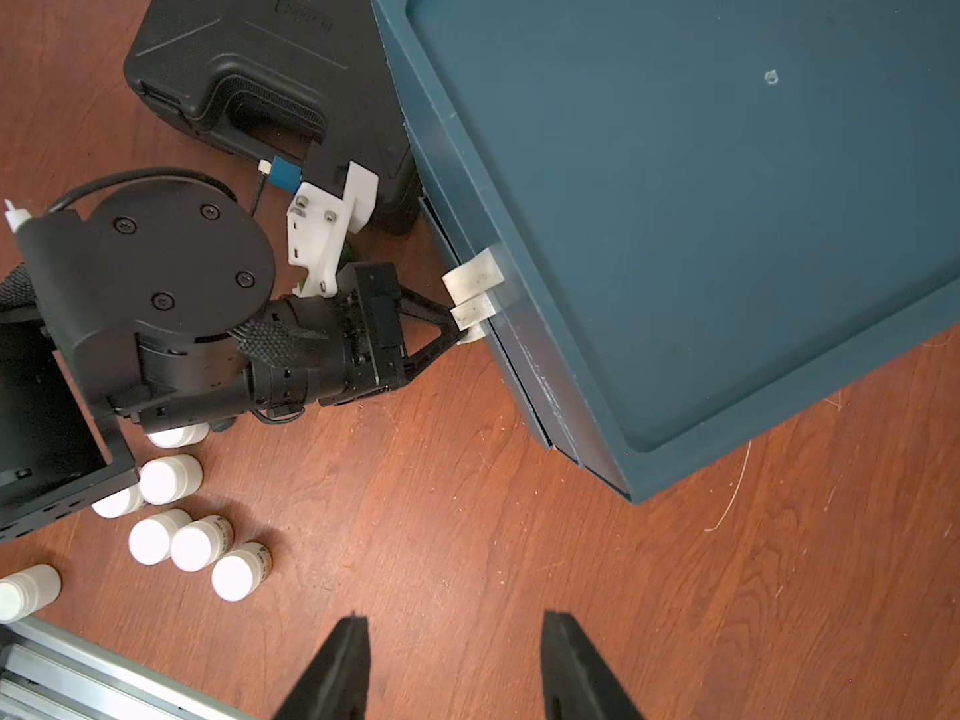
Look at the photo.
Need depth of the closed black case at (x=257, y=74) from the camera.
Somewhere near 31.4 cm.
The gripper needs to line up with the closed black case at (x=257, y=74); what side-to-side move does that take?
My estimate is 14.8 cm to the left.
